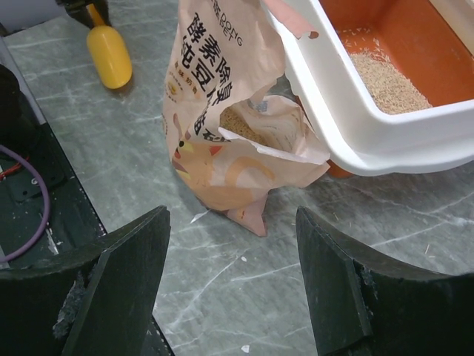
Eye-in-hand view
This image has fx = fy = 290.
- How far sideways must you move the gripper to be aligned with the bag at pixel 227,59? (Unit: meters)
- For the bag at pixel 227,59: 0.010 m left.
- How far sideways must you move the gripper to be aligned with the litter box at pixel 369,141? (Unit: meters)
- For the litter box at pixel 369,141: 0.146 m right.
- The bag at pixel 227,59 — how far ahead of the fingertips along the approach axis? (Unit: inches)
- 6.9 in or so.
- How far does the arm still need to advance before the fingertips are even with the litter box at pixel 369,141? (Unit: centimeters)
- About 15.9 cm along the axis.
